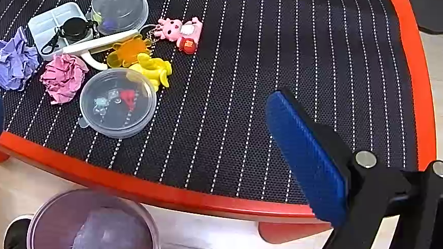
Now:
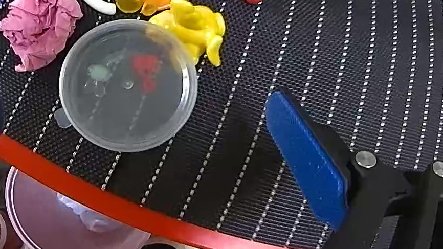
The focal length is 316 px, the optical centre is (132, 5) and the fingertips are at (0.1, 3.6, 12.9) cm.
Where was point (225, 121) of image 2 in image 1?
[179, 122]
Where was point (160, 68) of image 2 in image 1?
[135, 91]
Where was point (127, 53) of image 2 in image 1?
[117, 89]
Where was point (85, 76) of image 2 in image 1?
[93, 100]
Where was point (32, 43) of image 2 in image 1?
[61, 86]
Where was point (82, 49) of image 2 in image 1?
[91, 86]
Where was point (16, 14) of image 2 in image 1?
[51, 70]
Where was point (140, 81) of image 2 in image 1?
[125, 104]
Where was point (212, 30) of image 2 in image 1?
[161, 68]
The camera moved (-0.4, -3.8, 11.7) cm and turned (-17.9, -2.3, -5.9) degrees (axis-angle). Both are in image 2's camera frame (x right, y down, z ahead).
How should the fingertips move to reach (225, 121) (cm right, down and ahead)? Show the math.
In image 1: (179, 122)
Lens distortion: large, but it has little effect on this depth
With the camera's turn undone = (179, 122) rotated by (17.9, 2.3, 5.9) degrees = (182, 23)
Disparity in y = 23 - 121 = -98 px
Pixels from centre = 23 - 5 = 18 px
Depth = (focal length × move down - pixels from centre × move ahead) / disparity = (316 × (-3.8) - 18 × 11.7) / (-98) = (-1200.8 - 210.6) / (-98) = -1411.4 / (-98) = 14.4 cm
Right of the camera ≈ 4.6 cm
Down from the camera ≈ 5.7 cm
Offset = (right, down, depth) - fingertips = (4.6, 5.7, 14.4) - (0.1, 3.6, 12.9) = (4.5, 2.1, 1.5) cm
If I closed now, would that point be between the fingertips? no
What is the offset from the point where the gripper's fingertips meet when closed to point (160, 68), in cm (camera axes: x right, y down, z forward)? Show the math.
In image 1: (135, 91)
Lens distortion: small
With the camera's turn undone = (135, 91) rotated by (17.9, 2.3, 5.9) degrees = (144, -9)
Disparity in y = -9 - 68 = -77 px
Pixels from centre = -9 - 5 = -14 px
Depth = (focal length × move down - pixels from centre × move ahead) / disparity = (316 × (-3.8) - (-14) × 11.7) / (-77) = (-1200.8 - (-163.8)) / (-77) = -1037 / (-77) = 13.5 cm
Right of the camera = (x - centre x) × depth / focal length = (160 - 132) × 13.5 / 316 = 1.2 cm
Down from the camera = (y - centre y) × depth / focal length = (68 - 5) × 13.5 / 316 = 2.7 cm
Offset = (right, down, depth) - fingertips = (1.2, 2.7, 13.5) - (0.1, 3.6, 12.9) = (1.1, -0.9, 0.6) cm
If I closed now, would that point be between the fingertips? maybe
